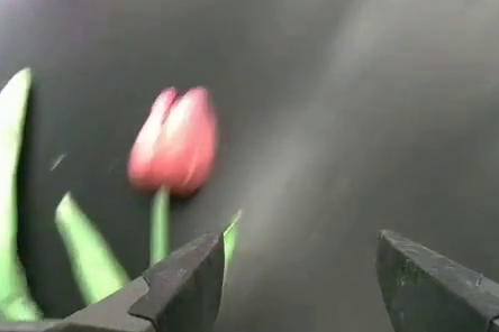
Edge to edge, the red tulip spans 3.4 centimeters.
